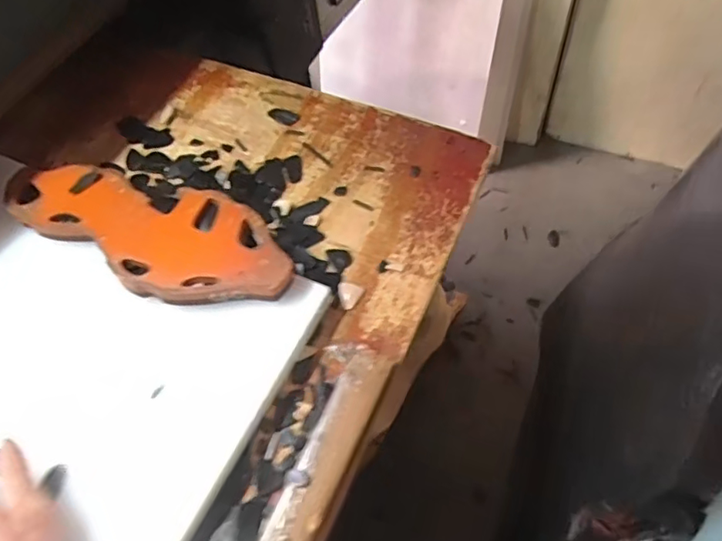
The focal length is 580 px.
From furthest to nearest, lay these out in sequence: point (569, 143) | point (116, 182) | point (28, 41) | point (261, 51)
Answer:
point (569, 143) → point (261, 51) → point (28, 41) → point (116, 182)

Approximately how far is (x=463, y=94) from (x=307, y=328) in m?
1.375

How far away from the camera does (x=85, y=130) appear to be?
66.3 cm

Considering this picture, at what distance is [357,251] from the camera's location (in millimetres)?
564

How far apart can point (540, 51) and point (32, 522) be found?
1.564 metres

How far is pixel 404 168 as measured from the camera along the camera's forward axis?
2.000 feet

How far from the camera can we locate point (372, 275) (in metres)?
0.547

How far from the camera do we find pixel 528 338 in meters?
1.436

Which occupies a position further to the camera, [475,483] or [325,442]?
[475,483]

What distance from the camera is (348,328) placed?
520mm

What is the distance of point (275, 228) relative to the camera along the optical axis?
1.877ft

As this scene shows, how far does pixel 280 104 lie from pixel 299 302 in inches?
11.03

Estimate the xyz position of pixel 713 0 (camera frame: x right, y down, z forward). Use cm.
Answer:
(77.8, -59.8, 128.1)

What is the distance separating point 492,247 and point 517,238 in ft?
0.245

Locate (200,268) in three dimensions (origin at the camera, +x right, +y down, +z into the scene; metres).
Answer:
(-0.140, -0.002, 0.501)

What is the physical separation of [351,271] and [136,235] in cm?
20.1

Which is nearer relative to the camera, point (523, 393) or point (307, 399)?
point (307, 399)

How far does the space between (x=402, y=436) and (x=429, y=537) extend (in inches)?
8.49

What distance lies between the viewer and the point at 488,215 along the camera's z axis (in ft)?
5.360

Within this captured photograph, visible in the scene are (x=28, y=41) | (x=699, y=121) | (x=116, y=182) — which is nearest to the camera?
(x=116, y=182)

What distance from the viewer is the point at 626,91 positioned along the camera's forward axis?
156.0cm

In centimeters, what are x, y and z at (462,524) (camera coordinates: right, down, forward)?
(21.8, 54.6, 123.9)
